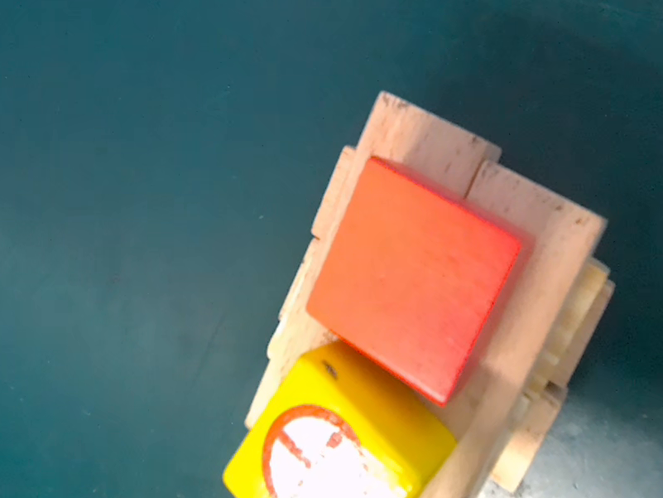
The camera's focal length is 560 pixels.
(1) What's the camera's distance to the surface at (212, 405) (centimeters)?
Solution: approx. 19.2 centimeters
(2) Who is nearer to the camera, the surface at (300, 106) or the surface at (22, 165)?
Solution: the surface at (300, 106)
(3) So how far is the surface at (148, 215) from the surface at (212, 405) (centimeters)?
Solution: approx. 6.4 centimeters
(4) Depth-wise, which is further back, the surface at (242, 152) or the surface at (75, 343)?
Solution: the surface at (75, 343)
(5) What's the as-the-crow-flies distance from the surface at (75, 343) to the surface at (22, 165) (centimeters)?
Solution: approx. 6.8 centimeters
(6) please estimate depth for the surface at (148, 215)
(Unit: centimeters)
Solution: approx. 20.3 centimeters
(7) Quick sanity check: the surface at (491, 298) more than 7 centimeters out from the camera?
Solution: yes
(8) what's the real distance the surface at (242, 152) to the surface at (300, 106)
(Unit: centimeters)
Solution: approx. 2.5 centimeters
